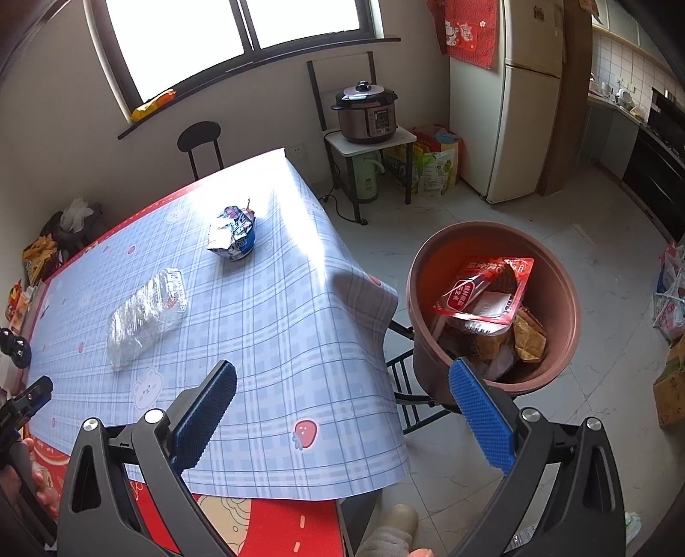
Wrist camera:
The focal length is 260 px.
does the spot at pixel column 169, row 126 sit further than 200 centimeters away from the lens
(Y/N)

N

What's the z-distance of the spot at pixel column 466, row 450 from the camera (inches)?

28.1 inches

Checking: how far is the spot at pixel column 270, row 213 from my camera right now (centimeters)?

39.1 centimeters

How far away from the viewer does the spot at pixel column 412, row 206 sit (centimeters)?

143.4 centimeters

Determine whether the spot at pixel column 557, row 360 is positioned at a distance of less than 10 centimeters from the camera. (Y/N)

N

